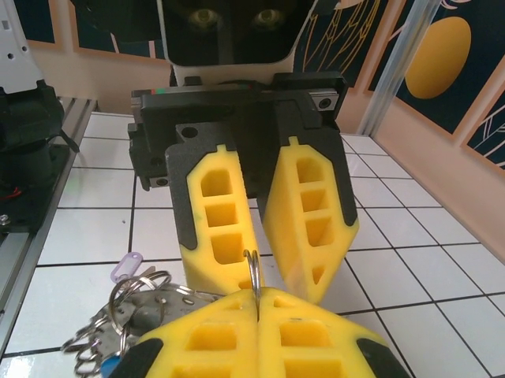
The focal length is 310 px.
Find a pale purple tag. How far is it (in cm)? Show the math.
Position in the image: (127, 268)
Opposite edges: (114, 283), (139, 252)
Apparent span = √((139 − 114)² + (283 − 252)²) = 40 px
Actual span ≈ 4.8 cm
Depth = focal length × actual span / apparent span = 310 × 4.8 / 40 = 37.2 cm
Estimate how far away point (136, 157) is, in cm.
13.9
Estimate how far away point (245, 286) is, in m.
0.103
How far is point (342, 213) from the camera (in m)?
0.117
